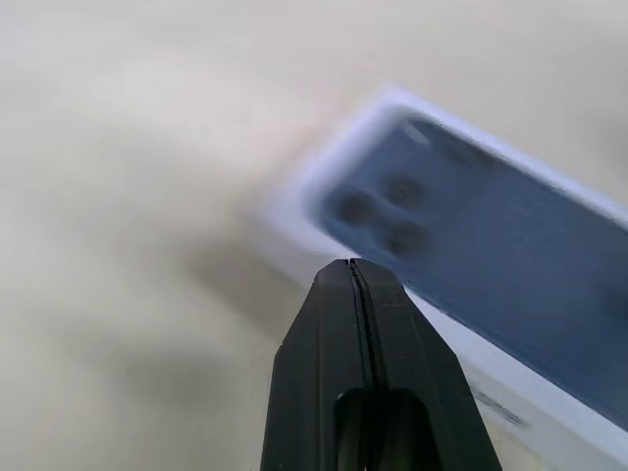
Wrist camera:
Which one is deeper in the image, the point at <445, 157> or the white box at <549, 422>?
the point at <445, 157>
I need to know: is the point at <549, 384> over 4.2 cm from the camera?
yes
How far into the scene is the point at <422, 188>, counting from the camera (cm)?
approximately 13.2 cm
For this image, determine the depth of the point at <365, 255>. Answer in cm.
approximately 11.7 cm
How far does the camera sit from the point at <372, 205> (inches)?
approximately 5.0 in
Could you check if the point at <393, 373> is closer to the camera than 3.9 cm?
no
